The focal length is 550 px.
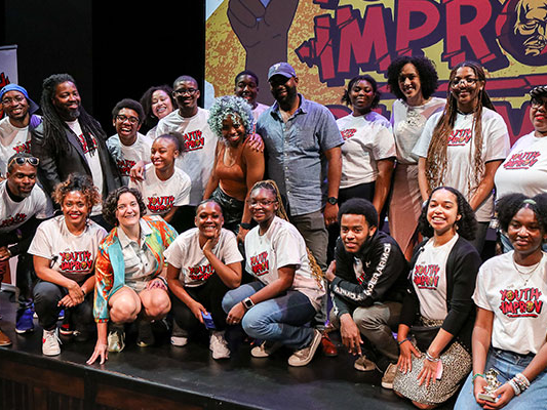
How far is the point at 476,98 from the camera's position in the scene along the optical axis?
3.19 m

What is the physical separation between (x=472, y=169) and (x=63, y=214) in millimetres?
2741

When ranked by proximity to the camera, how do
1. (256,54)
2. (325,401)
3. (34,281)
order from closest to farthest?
1. (325,401)
2. (34,281)
3. (256,54)

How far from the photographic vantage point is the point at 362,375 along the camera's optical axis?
10.0 feet

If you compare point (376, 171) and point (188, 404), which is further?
point (376, 171)

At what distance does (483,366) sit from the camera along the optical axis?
8.07ft

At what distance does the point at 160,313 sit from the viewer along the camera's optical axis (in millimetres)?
3528

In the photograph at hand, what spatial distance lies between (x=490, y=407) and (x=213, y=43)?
4.57 m

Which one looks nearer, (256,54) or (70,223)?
(70,223)

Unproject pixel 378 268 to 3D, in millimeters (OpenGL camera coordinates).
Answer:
(559, -337, -2932)

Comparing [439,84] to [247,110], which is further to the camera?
[439,84]

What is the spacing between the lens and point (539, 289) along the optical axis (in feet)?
7.77

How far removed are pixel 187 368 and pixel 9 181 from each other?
178 centimetres

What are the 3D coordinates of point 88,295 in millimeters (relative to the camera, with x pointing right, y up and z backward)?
(-1240, -610, -3702)

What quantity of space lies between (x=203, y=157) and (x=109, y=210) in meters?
0.83

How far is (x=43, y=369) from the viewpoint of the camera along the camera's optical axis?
3.41 metres

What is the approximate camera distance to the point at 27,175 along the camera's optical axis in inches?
146

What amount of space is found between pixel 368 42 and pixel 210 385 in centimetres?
335

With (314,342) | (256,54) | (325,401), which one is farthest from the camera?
(256,54)

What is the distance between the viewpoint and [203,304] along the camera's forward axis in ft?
11.7

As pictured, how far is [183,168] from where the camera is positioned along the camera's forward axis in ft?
13.5

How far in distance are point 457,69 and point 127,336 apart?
2.74 metres

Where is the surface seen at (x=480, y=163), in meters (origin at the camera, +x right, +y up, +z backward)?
(1.18, 0.24, -3.13)
